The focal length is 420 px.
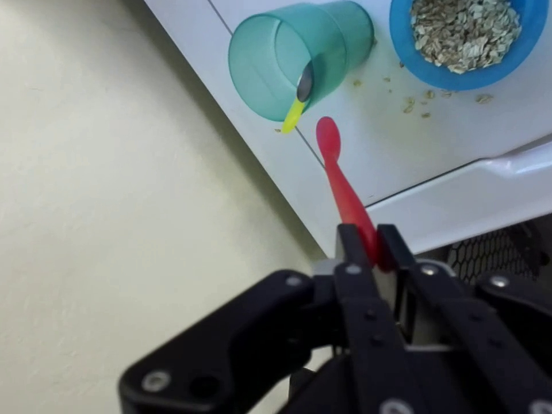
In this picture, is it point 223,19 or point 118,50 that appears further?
point 118,50

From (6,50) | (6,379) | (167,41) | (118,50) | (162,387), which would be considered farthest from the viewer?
(167,41)

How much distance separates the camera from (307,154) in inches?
21.35

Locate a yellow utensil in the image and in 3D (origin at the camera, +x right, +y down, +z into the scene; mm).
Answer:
(293, 118), at (14, -69, 329)

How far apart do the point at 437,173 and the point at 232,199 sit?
298mm

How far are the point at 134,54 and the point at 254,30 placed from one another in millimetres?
339

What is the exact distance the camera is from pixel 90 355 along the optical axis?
1.439ft

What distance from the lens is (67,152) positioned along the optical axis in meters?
0.496

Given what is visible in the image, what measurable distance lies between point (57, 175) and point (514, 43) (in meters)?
0.474

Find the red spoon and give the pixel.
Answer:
(341, 183)

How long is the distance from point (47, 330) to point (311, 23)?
37.8 cm

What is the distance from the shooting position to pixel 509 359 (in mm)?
81

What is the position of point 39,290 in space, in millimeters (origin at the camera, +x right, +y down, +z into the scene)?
(-236, 84, 430)

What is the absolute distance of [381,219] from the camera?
533mm

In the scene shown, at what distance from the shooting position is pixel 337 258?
149mm

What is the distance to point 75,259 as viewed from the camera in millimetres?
461

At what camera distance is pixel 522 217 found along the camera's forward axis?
0.435m

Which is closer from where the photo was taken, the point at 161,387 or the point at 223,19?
the point at 161,387

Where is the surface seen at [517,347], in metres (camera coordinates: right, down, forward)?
(0.050, 0.029, 0.086)
